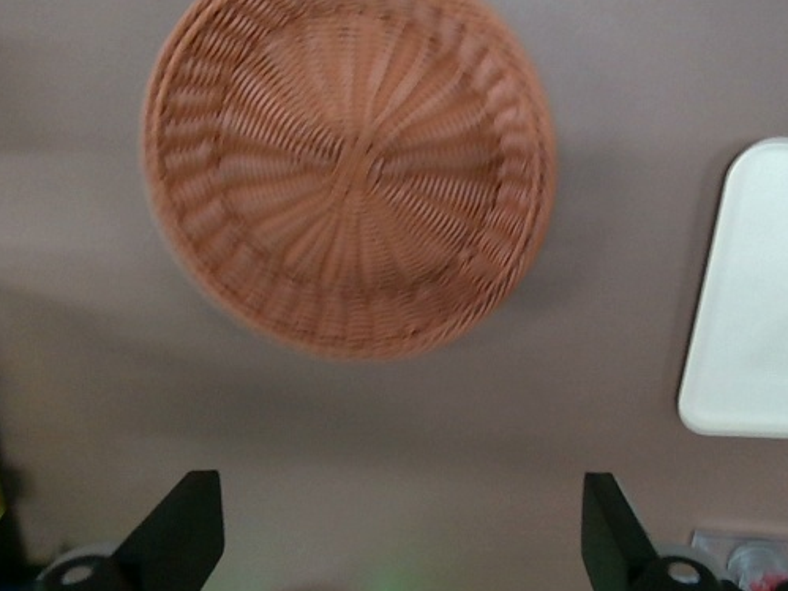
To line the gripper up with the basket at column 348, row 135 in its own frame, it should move 6.5 cm left and 11.4 cm up.
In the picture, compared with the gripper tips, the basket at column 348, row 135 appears higher.
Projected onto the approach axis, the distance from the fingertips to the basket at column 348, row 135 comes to 32.4 cm.
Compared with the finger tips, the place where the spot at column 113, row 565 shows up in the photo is lower.
